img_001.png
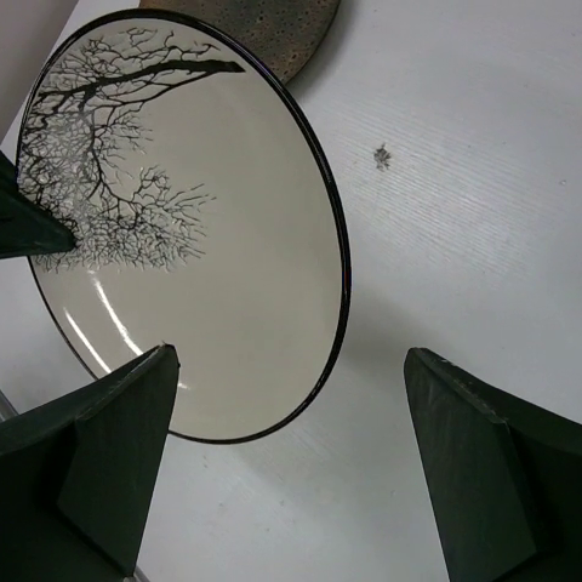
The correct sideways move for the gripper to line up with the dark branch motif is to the left.
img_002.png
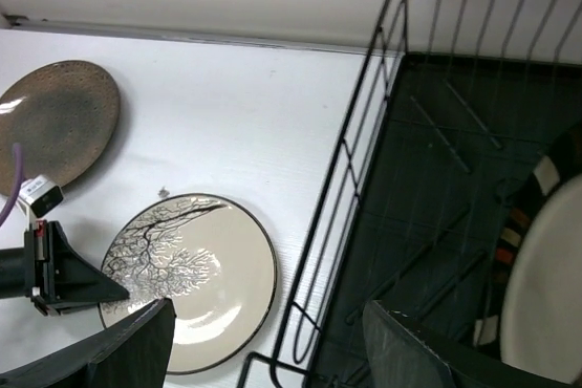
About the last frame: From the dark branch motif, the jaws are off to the right as seen in the photo.
